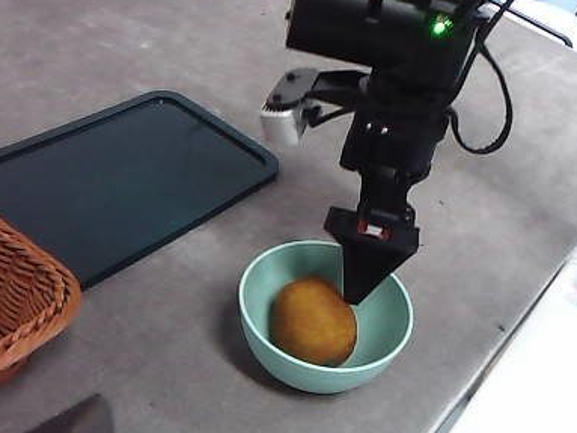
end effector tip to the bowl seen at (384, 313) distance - 37.4 centimetres.
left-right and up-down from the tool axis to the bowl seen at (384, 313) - 1.1 centimetres right and 14.9 centimetres down.
